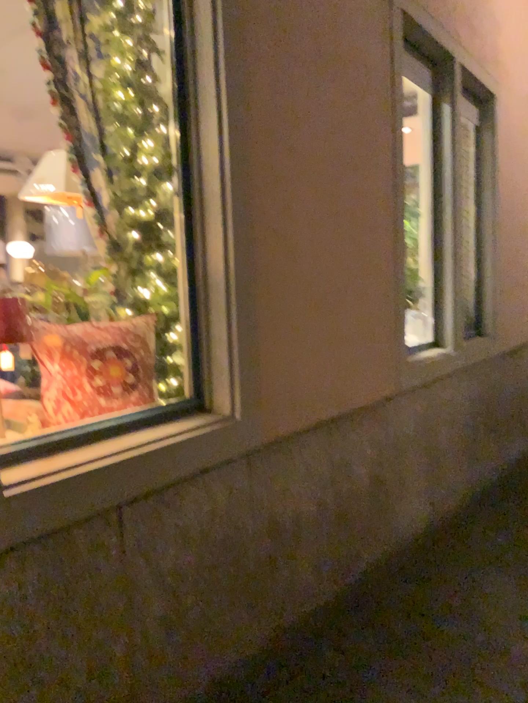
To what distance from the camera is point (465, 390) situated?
4.32 metres

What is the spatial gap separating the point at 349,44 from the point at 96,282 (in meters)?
1.70

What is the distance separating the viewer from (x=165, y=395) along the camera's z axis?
224 cm

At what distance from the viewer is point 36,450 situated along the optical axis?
5.43ft

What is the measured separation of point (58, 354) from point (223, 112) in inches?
40.6

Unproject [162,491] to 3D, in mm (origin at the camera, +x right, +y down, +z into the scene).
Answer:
(-318, 468, 1858)

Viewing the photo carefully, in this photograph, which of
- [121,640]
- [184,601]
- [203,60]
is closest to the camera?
[121,640]

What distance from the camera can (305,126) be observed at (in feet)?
8.36

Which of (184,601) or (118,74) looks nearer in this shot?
(184,601)

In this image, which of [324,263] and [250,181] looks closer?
[250,181]

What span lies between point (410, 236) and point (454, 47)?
1.44 meters

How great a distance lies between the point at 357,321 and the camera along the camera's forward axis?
2961 mm

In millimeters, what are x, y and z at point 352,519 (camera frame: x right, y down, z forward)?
(434, 854, 2861)

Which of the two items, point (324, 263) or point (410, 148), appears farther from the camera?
point (410, 148)

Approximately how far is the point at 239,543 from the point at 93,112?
171cm

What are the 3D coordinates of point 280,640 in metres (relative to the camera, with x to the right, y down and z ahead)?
(0.07, 1.19, 2.37)

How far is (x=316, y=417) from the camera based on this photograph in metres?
2.65

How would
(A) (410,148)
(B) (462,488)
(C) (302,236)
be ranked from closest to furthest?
1. (C) (302,236)
2. (A) (410,148)
3. (B) (462,488)

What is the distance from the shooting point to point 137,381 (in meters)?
2.08

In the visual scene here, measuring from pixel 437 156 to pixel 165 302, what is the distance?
2.83m

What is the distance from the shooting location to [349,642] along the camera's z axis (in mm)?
2461

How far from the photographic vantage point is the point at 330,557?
8.81ft

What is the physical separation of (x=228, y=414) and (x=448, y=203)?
292 centimetres
